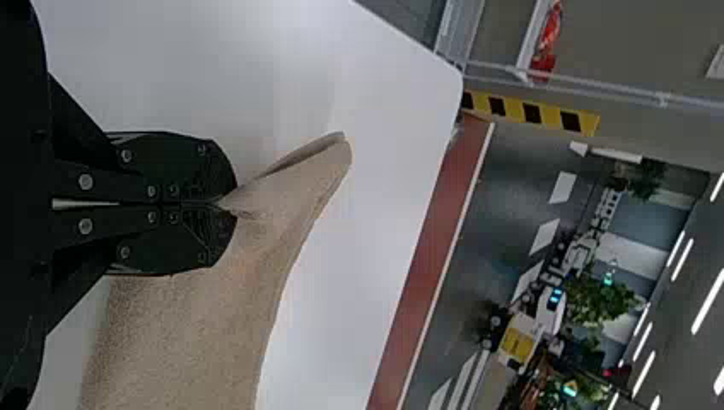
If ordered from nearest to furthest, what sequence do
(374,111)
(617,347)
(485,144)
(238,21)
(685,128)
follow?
1. (238,21)
2. (374,111)
3. (685,128)
4. (485,144)
5. (617,347)

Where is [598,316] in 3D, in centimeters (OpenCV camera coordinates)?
(516.6, 248.1, 801.3)

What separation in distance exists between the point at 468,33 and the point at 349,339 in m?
1.94

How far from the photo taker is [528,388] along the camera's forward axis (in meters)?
9.89

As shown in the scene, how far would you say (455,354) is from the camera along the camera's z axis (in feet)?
15.11

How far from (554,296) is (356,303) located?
7422mm

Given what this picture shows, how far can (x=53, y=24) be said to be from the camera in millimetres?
192

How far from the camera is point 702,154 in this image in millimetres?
1597

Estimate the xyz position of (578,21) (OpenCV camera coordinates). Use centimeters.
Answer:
(104.5, -88.3, 177.3)

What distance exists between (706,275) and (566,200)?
342.7cm

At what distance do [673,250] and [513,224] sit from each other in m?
9.76

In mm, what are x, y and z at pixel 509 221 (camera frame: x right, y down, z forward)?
(1822, 219, 4561)

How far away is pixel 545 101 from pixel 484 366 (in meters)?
5.75

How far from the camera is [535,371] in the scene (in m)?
9.98

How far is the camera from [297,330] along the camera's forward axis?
0.44m

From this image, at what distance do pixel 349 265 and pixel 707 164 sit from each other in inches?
87.68

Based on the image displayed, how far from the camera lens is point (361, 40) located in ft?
1.18

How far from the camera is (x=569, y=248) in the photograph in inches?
347.45

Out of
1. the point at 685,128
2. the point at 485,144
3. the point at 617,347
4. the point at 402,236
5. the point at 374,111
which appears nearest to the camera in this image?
the point at 374,111

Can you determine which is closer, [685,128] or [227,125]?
[227,125]

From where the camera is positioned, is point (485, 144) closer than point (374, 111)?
No

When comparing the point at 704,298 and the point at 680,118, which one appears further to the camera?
the point at 704,298

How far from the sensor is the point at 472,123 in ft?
8.94
